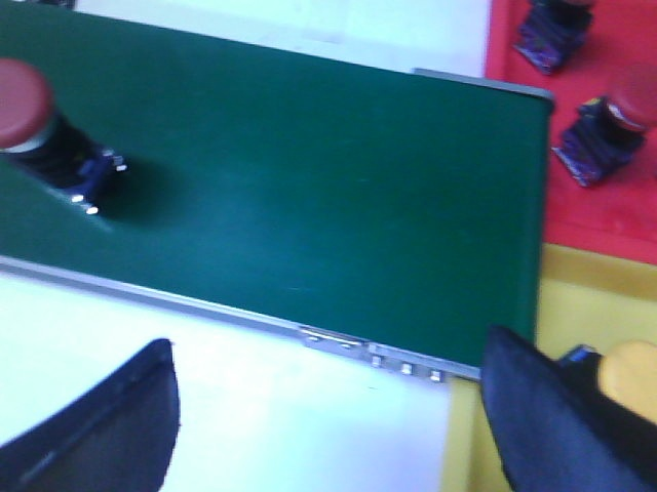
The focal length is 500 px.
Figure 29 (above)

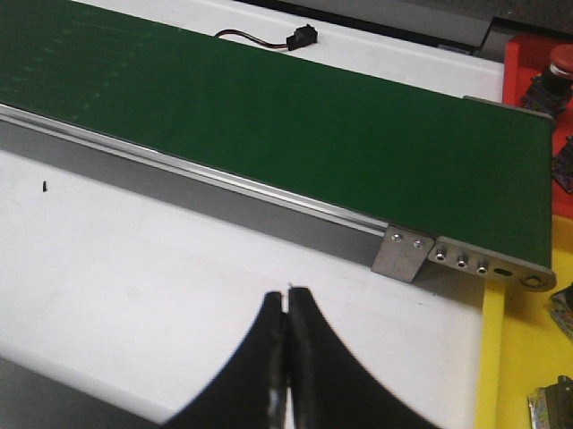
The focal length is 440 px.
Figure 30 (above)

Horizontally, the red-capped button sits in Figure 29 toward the left.
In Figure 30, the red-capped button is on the right.
